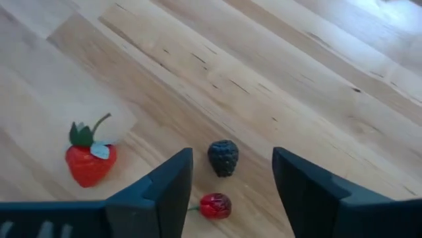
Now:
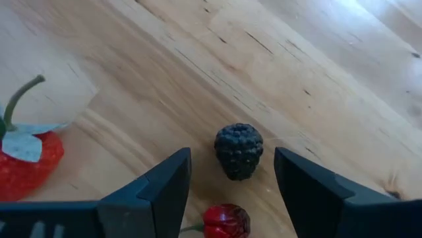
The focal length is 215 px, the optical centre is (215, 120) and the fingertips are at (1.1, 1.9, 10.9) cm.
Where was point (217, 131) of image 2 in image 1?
[209, 145]
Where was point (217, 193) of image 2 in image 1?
[210, 186]
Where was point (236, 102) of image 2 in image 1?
[223, 126]
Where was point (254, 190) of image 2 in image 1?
[235, 184]
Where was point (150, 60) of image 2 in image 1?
[168, 101]
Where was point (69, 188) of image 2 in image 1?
[117, 181]
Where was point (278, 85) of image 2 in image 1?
[253, 114]
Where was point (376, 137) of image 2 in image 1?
[327, 149]
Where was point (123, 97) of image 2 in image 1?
[152, 124]
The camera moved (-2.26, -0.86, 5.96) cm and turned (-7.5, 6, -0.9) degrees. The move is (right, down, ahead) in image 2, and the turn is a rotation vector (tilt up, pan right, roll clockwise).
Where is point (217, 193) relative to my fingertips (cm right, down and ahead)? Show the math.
Match in image 1: (210, 186)
Lens distortion: small
With the camera's turn undone = (210, 186) rotated by (7.5, -6, 0.9) degrees = (187, 156)
Disparity in y = 156 − 193 = -37 px
Pixels from centre = 156 − 120 = 36 px
Depth = (focal length × move down − pixels from centre × move ahead) ÷ disparity = (215 × (-0.86) − 36 × 5.96) ÷ (-37) = (-184.9 − 214.56) ÷ (-37) = -399.46 ÷ (-37) = 10.8 cm
Right of the camera = (x − centre x) × depth ÷ focal length = (217 − 215) × 10.8 ÷ 215 = 0.1 cm
Down from the camera = (y − centre y) × depth ÷ focal length = (193 − 120) × 10.8 ÷ 215 = 3.7 cm
Offset = (right, down, depth) − fingertips = (0.1, 3.7, 10.8) − (1.1, 1.9, 10.9) = (-1.0, 1.8, -0.1) cm
Between the fingers? maybe
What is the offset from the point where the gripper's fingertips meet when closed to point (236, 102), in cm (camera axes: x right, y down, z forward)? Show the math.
Match in image 1: (223, 126)
Lens distortion: small
With the camera's turn undone = (223, 126) rotated by (7.5, -6, 0.9) degrees = (201, 98)
Disparity in x = 201 − 236 = -35 px
Pixels from centre = 201 − 215 = -14 px
Depth = (focal length × move right − pixels from centre × move ahead) ÷ disparity = (215 × (-2.26) − (-14) × 5.96) ÷ (-35) = (-485.9 − (-83.44)) ÷ (-35) = -402.46 ÷ (-35) = 11.5 cm
Right of the camera = (x − centre x) × depth ÷ focal length = (236 − 215) × 11.5 ÷ 215 = 1.1 cm
Down from the camera = (y − centre y) × depth ÷ focal length = (102 − 120) × 11.5 ÷ 215 = -1.0 cm
Offset = (right, down, depth) − fingertips = (1.1, -1.0, 11.5) − (1.1, 1.9, 10.9) = (0.0, -2.9, 0.6) cm
Between the fingers? no
